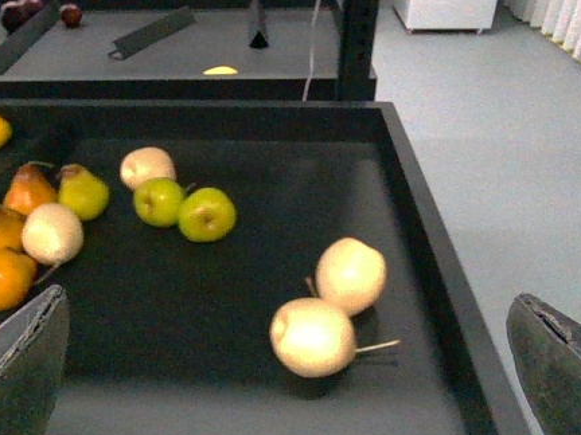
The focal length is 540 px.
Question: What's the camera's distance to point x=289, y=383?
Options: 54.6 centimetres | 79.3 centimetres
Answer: 54.6 centimetres

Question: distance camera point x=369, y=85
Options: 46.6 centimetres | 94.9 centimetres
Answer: 94.9 centimetres

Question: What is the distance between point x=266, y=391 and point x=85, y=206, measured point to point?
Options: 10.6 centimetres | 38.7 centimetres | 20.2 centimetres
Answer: 38.7 centimetres

